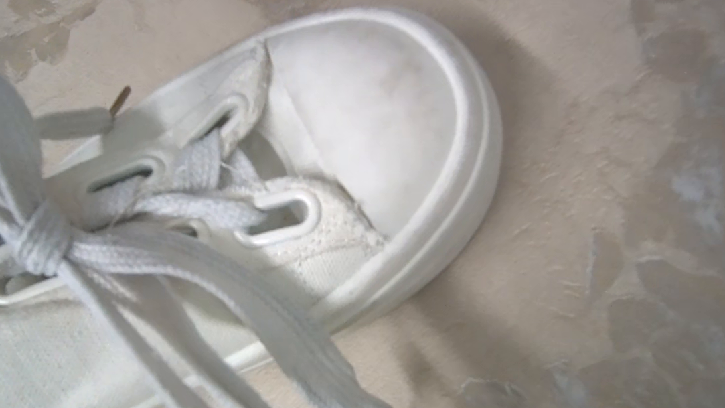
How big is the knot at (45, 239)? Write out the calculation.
True size ≈ 1.5 cm
Edges: (25, 269), (62, 214)
Apparent size = √((62 − 25)² + (269 − 214)²) = 66 px
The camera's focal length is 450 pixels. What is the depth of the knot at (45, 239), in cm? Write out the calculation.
Distance from the camera = focal length × true size ÷ apparent size = 450 × 1.5 ÷ 66 = 10.2 cm
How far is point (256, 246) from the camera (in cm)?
12.0
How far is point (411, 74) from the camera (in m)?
0.116
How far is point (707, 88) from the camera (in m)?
0.146
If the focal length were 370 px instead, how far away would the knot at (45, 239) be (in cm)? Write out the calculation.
Distance from the camera = focal length × true size ÷ apparent size = 370 × 1.5 ÷ 66 = 8.4 cm
